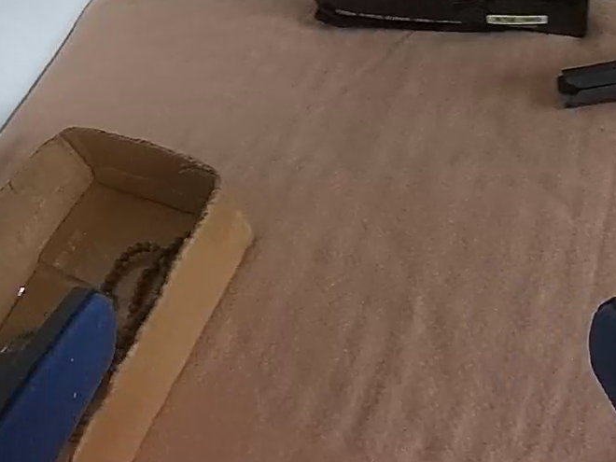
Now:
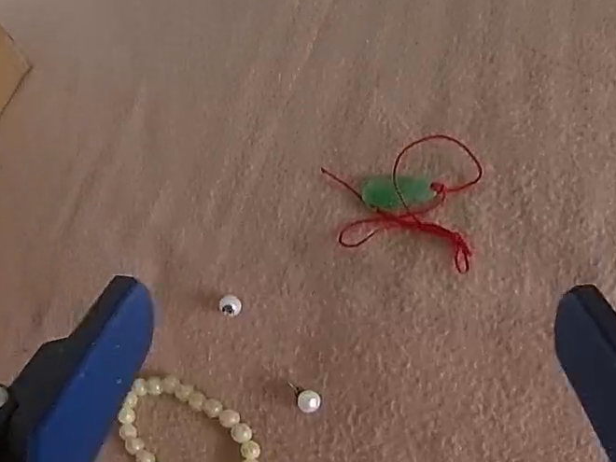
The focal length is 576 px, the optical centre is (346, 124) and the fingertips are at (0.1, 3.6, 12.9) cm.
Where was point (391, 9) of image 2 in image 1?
out of view
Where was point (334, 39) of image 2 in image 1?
[613, 269]
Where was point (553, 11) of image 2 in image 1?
out of view
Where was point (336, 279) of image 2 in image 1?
out of view
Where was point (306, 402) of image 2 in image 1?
out of view
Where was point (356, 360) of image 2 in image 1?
out of view
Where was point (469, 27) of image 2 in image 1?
out of view
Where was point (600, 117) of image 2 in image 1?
out of view
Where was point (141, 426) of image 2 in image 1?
out of view
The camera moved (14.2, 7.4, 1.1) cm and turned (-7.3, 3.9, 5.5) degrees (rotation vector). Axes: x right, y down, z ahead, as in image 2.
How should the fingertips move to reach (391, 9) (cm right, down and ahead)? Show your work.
Same point in image 1: out of view, so can't triangulate
Depth: about 30.3 cm
Right of the camera = (x - centre x) * depth / focal length = (391 - 346) * 30.3 / 576 = 2.4 cm
Down from the camera = (y - centre y) * depth / focal length = (9 - 124) * 30.3 / 576 = -6.0 cm
From the fingertips = (right, down, depth) - fingertips = (2.4, -6.0, 30.3) - (0.1, 3.6, 12.9) = (2.3, -9.6, 17.4) cm
Between the fingers? no
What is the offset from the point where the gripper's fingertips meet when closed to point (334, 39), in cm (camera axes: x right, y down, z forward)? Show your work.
Same point in image 1: (613, 269)
Lens distortion: too large to triangulate
Depth: about 29.9 cm
Right of the camera = (x - centre x) * depth / focal length = (334 - 346) * 29.9 / 576 = -0.6 cm
Down from the camera = (y - centre y) * depth / focal length = (39 - 124) * 29.9 / 576 = -4.4 cm
From the fingertips = (right, down, depth) - fingertips = (-0.6, -4.4, 29.9) - (0.1, 3.6, 12.9) = (-0.7, -8.0, 17.0) cm
Between the fingers? no
